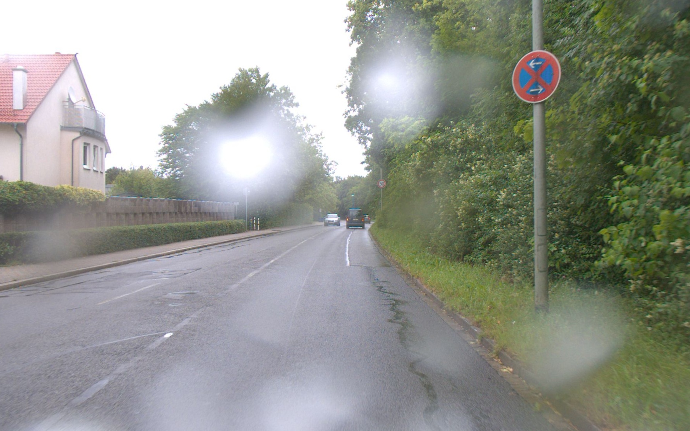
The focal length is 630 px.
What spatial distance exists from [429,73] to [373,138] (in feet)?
45.3

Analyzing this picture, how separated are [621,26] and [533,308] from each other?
126 inches

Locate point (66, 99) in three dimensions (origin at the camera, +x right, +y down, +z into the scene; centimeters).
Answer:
(-1532, -606, 3432)

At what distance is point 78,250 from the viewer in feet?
67.3

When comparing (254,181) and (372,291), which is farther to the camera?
(254,181)

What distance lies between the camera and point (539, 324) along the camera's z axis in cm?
701

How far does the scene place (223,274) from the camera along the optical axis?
47.3 feet

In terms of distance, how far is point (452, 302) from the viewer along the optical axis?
960 centimetres

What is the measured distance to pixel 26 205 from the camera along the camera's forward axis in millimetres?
18883

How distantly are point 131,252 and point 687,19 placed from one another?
2100 cm

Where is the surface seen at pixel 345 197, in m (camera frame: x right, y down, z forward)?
(0.03, -1.27, 44.94)

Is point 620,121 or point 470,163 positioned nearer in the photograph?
point 620,121

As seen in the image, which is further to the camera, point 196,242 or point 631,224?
point 196,242

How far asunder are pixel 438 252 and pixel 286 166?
39747mm

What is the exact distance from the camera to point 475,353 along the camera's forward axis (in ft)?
23.0

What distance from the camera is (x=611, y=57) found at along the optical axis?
21.7 feet

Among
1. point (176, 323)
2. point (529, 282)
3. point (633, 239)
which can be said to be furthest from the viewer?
point (529, 282)

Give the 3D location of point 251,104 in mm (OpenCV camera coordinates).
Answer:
(-8079, -9103, 53865)

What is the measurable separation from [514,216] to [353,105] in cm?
2305

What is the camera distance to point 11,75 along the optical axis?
32.6 meters

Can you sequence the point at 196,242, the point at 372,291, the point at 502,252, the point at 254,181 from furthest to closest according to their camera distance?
the point at 254,181, the point at 196,242, the point at 502,252, the point at 372,291

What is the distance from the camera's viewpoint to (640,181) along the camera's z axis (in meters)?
6.73

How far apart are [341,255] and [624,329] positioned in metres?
15.1
